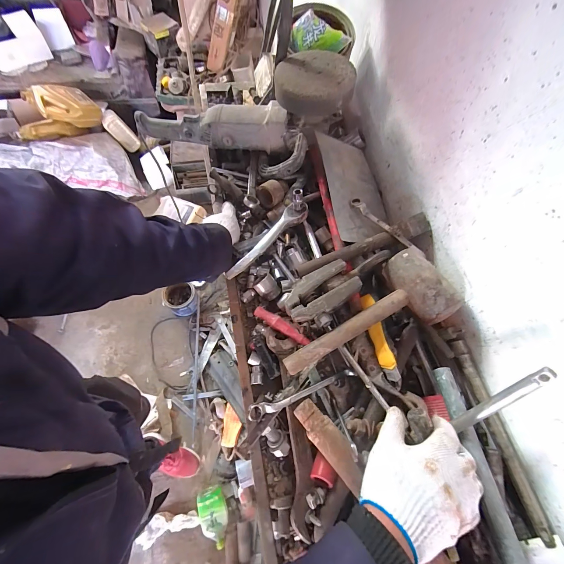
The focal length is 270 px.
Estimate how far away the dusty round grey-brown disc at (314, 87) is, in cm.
50.6
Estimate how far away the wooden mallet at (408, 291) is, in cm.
42.9
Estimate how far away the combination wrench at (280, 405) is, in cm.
44.0
